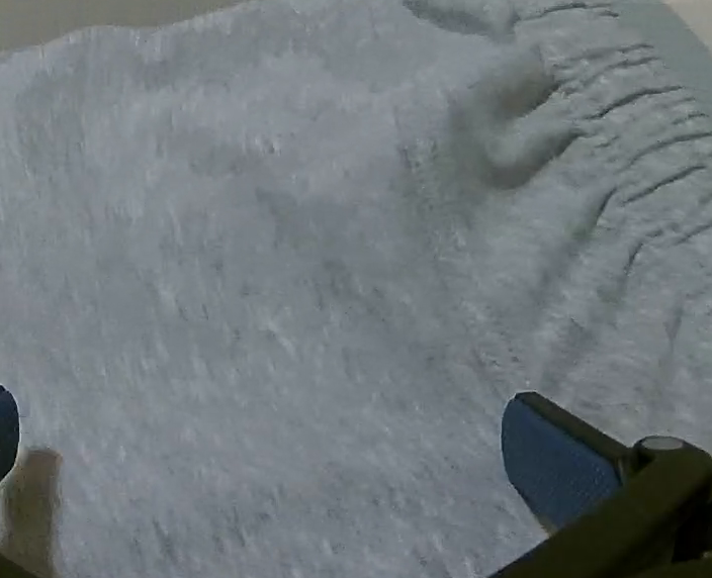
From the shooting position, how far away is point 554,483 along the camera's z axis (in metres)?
0.118

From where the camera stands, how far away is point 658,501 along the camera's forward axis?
8.1 centimetres

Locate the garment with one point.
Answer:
(187, 216)

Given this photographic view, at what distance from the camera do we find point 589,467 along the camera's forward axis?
4.16 inches

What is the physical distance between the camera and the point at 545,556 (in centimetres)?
7.1

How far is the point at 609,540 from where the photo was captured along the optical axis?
0.240ft

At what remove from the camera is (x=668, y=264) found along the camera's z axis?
0.197 metres

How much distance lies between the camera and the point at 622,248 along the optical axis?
0.653 feet

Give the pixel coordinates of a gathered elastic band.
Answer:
(675,145)
